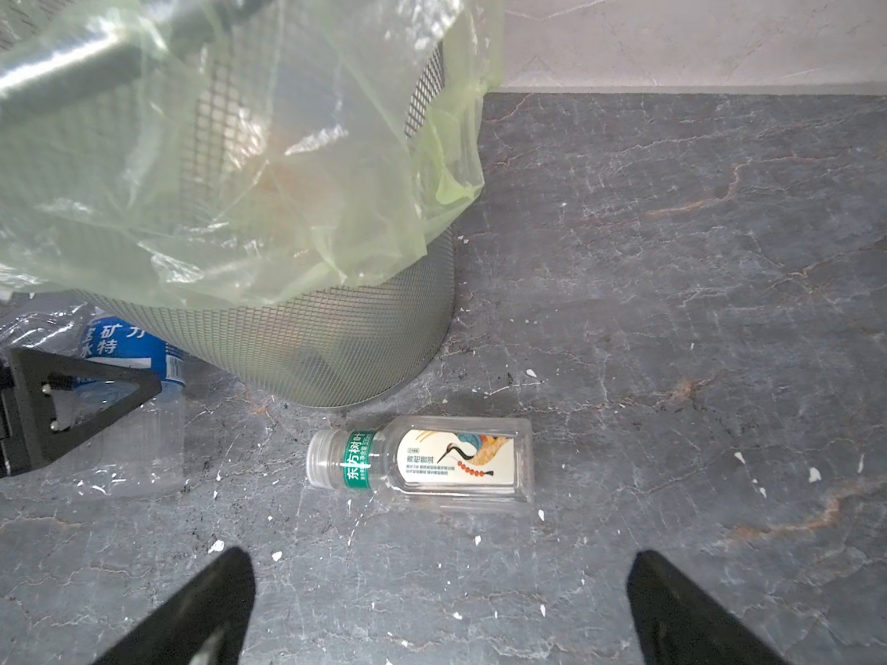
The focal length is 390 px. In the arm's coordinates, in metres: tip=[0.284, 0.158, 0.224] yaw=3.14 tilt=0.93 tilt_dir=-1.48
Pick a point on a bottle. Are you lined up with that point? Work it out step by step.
Bottle: at (441, 462)
Where the gripper would land if it went straight down: (475, 555)
Offset right in the image ≈ -0.017 m
Offset up in the image ≈ 0.052 m
Image right, in the arm's axes = (cos(yaw), sin(yaw)) = (cos(3.14), sin(3.14)) = (-1.000, 0.002)
Image up, in the arm's axes = (-sin(yaw), cos(yaw)) = (-0.002, -1.000)
Move = offset right × image right + offset up × image up = -0.017 × (-1.000, 0.002) + 0.052 × (-0.002, -1.000) = (0.017, -0.052) m
Target = tip + move = (0.284, 0.158) + (0.017, -0.052) = (0.301, 0.106) m
Length of the move = √(0.017² + (-0.052)²) = 0.055 m
Lined up (within 0.02 m)? 0.055 ≥ 0.02, so no
